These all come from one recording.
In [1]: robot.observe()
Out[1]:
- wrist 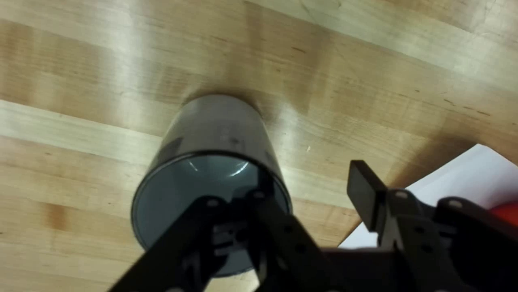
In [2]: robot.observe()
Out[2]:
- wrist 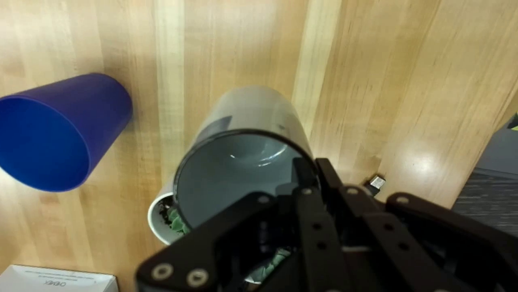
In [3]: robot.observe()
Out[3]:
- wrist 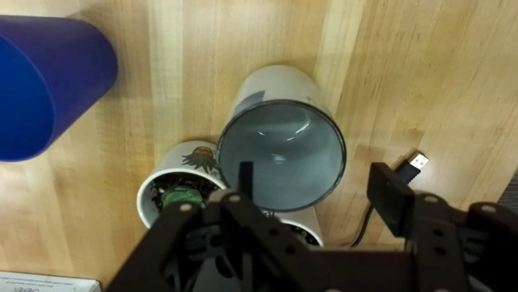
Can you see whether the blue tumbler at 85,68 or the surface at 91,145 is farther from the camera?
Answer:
The surface at 91,145.
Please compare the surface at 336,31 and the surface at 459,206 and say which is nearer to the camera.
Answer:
The surface at 336,31.
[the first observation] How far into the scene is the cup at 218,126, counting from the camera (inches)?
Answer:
~6.3 inches.
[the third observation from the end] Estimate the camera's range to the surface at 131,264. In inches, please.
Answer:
~10.7 inches.
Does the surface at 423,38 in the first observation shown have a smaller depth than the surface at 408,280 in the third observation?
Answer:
No.
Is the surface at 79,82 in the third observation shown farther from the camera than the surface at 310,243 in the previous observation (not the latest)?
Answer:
Yes.
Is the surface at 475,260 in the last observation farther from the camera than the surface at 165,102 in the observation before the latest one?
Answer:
No.
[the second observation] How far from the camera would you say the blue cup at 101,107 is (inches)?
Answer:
~10.2 inches.
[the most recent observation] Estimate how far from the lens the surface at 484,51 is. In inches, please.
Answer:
~9.0 inches.
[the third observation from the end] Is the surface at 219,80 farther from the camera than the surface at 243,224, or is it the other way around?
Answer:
The surface at 219,80.
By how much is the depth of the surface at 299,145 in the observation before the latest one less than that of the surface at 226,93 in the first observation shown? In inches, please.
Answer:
2.4 inches.
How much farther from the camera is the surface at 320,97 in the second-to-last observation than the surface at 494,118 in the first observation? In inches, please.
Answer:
2.3 inches.
